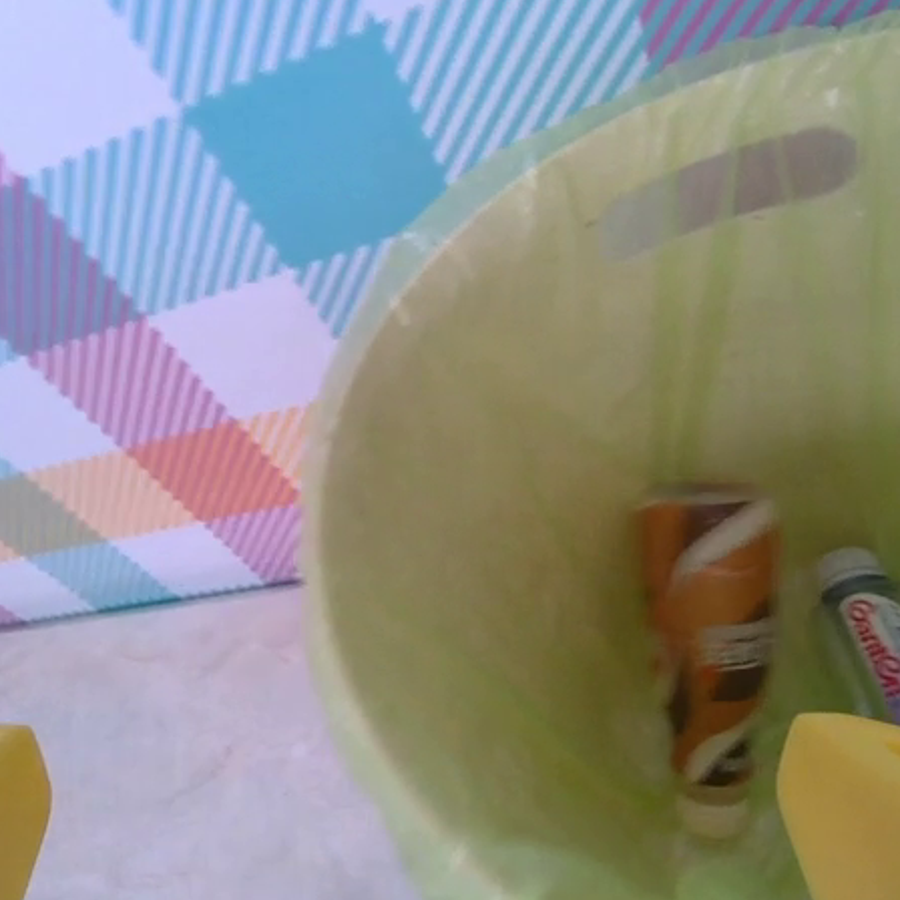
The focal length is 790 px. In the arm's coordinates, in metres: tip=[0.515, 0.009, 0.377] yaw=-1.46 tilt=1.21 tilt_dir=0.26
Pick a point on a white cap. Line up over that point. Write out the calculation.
White cap: pixel (850, 561)
Where the gripper would land: (544, 885)
Gap right in the picture ≈ 0.120 m
Gap up in the picture ≈ 0.186 m
Picture right, in the arm's axes = (cos(yaw), sin(yaw)) = (cos(-1.46), sin(-1.46)) = (0.111, -0.994)
Picture up, in the arm's axes = (-sin(yaw), cos(yaw)) = (0.994, 0.111)
Move = gap right · picture right + gap up · picture up = 0.120 · (0.111, -0.994) + 0.186 · (0.994, 0.111) = (0.198, -0.099) m
Goal = tip + move = (0.515, 0.009) + (0.198, -0.099) = (0.713, -0.090) m
Distance to move = √(0.198² + (-0.099)²) = 0.221 m
Lined up before moving (within 0.02 m)? 0.221 ≥ 0.02, so no
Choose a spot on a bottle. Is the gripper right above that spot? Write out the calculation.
Bottle: pixel (898, 665)
Where the gripper would land: (544, 885)
Gap right in the picture ≈ 0.120 m
Gap up in the picture ≈ 0.128 m
Picture right, in the arm's axes = (cos(yaw), sin(yaw)) = (cos(-1.46), sin(-1.46)) = (0.111, -0.994)
Picture up, in the arm's axes = (-sin(yaw), cos(yaw)) = (0.994, 0.111)
Move = gap right · picture right + gap up · picture up = 0.120 · (0.111, -0.994) + 0.128 · (0.994, 0.111) = (0.141, -0.105) m
Goal = tip + move = (0.515, 0.009) + (0.141, -0.105) = (0.656, -0.096) m
Distance to move = √(0.141² + (-0.105)²) = 0.176 m
Lined up (within 0.02 m)? 0.176 ≥ 0.02, so no
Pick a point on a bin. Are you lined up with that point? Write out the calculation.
Bin: pixel (764, 270)
Where the gripper would land: (544, 885)
Gap right in the picture ≈ 0.097 m
Gap up in the picture ≈ 0.215 m
Picture right, in the arm's axes = (cos(yaw), sin(yaw)) = (cos(-1.46), sin(-1.46)) = (0.111, -0.994)
Picture up, in the arm's axes = (-sin(yaw), cos(yaw)) = (0.994, 0.111)
Move = gap right · picture right + gap up · picture up = 0.097 · (0.111, -0.994) + 0.215 · (0.994, 0.111) = (0.224, -0.073) m
Goal = tip + move = (0.515, 0.009) + (0.224, -0.073) = (0.739, -0.064) m
Distance to move = √(0.224² + (-0.073)²) = 0.236 m
Lined up (within 0.02 m)? 0.236 ≥ 0.02, so no
